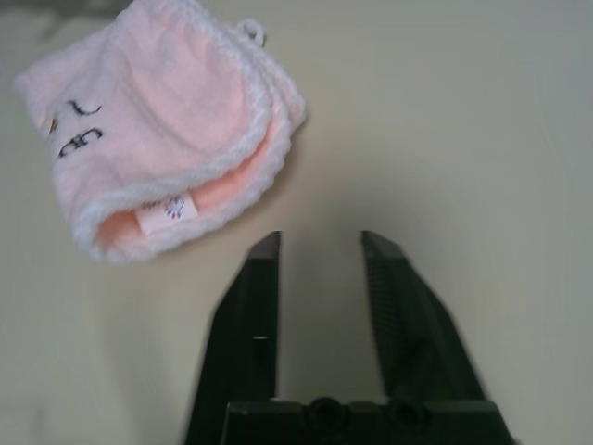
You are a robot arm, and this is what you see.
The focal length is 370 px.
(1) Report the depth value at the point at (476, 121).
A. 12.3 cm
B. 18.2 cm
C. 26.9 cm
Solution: B. 18.2 cm
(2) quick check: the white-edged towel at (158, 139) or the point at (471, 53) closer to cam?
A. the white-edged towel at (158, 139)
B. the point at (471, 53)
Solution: A. the white-edged towel at (158, 139)
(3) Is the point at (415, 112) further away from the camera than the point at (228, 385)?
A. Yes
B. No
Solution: A. Yes
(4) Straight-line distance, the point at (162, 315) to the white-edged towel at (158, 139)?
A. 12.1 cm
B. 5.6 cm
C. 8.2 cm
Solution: C. 8.2 cm
